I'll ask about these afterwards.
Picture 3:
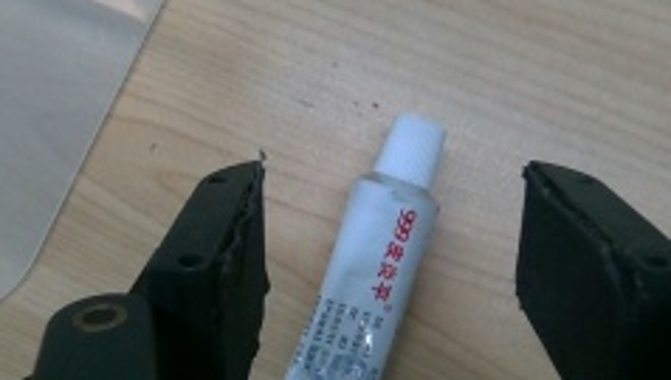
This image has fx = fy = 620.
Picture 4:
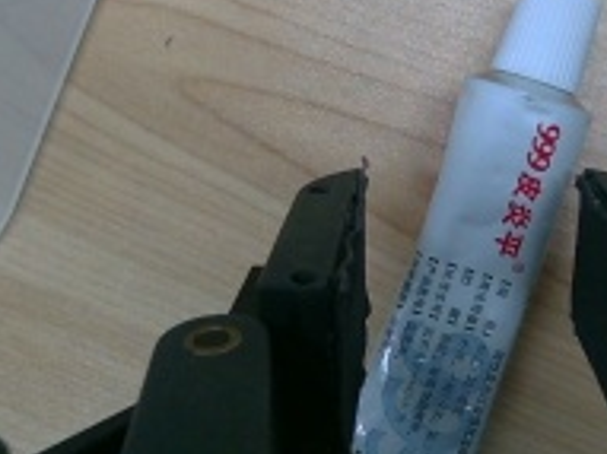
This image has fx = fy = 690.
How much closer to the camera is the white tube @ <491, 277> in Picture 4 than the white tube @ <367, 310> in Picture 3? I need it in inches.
1.4 in.
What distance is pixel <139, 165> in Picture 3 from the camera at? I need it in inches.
6.6 in.
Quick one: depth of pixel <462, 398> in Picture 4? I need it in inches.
4.4 in.
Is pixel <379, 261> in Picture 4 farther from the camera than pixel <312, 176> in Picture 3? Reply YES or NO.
NO.
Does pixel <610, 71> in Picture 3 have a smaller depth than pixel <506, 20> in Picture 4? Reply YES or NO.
NO.
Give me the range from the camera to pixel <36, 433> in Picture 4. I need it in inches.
5.8 in.
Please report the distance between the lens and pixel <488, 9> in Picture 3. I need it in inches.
6.5 in.
